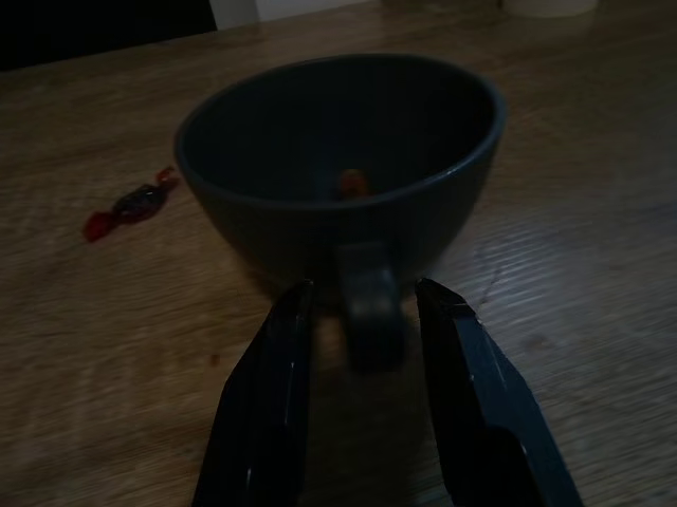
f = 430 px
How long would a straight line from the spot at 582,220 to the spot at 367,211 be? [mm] approximately 124 millimetres
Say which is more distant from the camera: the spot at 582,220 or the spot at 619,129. the spot at 619,129
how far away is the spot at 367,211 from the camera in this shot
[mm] approximately 100 millimetres
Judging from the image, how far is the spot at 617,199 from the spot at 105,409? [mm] approximately 217 millimetres
